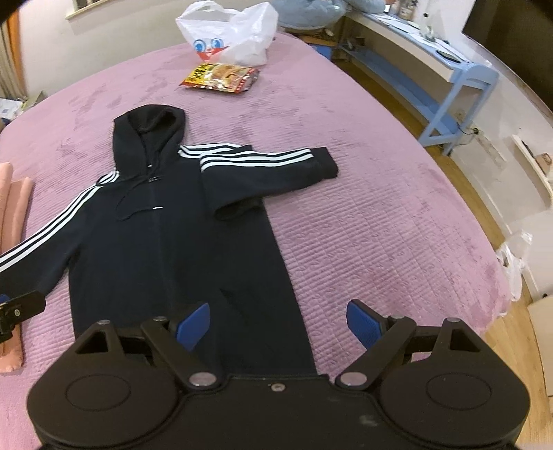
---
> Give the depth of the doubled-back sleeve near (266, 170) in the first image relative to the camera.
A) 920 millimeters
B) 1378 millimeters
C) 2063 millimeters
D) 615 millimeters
D)
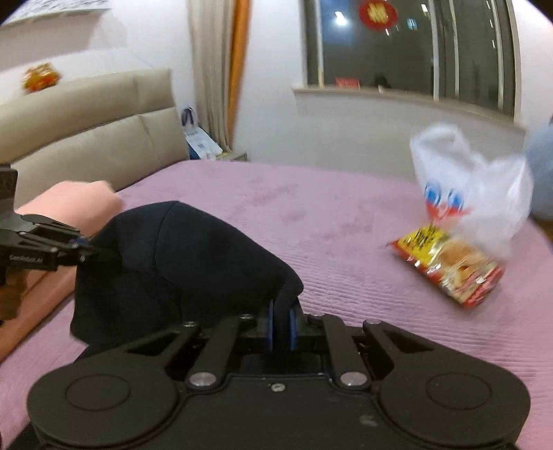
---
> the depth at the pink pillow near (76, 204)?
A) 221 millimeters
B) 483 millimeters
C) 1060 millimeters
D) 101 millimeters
B)
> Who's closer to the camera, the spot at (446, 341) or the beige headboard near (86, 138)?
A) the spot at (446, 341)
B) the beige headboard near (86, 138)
A)
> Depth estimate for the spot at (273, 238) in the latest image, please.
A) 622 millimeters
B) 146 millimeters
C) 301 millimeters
A)
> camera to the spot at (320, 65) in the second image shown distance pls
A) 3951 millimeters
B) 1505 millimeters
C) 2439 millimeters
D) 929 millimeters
B)
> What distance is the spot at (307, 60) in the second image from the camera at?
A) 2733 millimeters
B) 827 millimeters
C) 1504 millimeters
C)
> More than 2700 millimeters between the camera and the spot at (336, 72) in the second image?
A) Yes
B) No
B)
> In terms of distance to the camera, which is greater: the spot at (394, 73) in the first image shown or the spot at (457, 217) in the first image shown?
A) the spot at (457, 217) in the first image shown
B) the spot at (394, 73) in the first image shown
B)
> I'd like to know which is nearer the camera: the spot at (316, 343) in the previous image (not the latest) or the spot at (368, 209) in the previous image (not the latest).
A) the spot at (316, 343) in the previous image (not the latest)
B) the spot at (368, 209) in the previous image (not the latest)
A)
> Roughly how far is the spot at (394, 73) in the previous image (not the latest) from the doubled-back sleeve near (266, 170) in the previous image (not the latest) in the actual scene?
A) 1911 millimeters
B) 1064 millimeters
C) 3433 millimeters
A)
